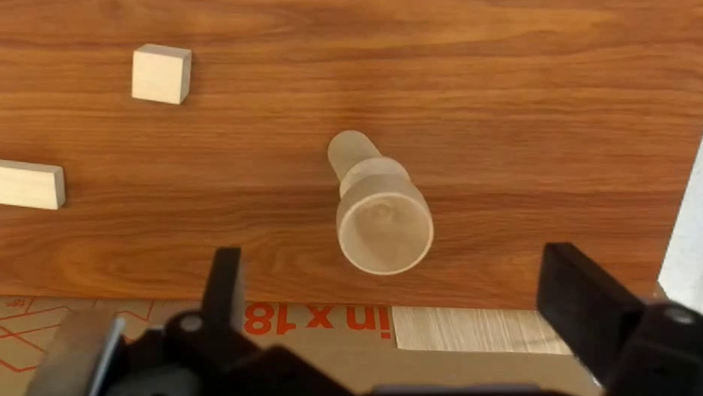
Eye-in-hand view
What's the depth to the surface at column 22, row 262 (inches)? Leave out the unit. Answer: 16.3
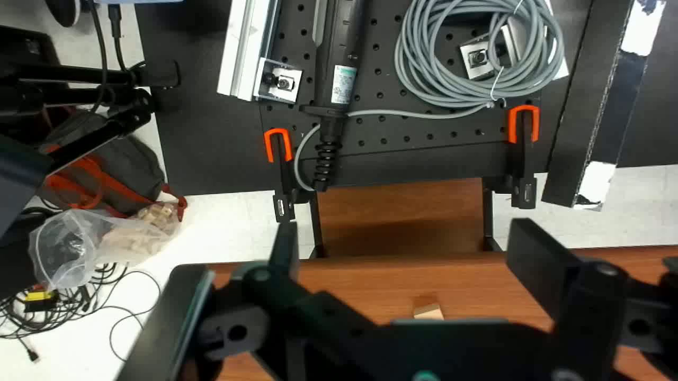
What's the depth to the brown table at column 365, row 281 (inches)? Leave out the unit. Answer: 18.3
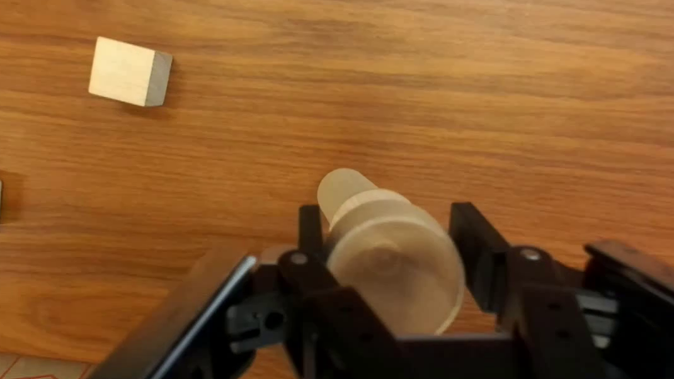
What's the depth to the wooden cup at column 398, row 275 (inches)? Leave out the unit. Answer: 6.0
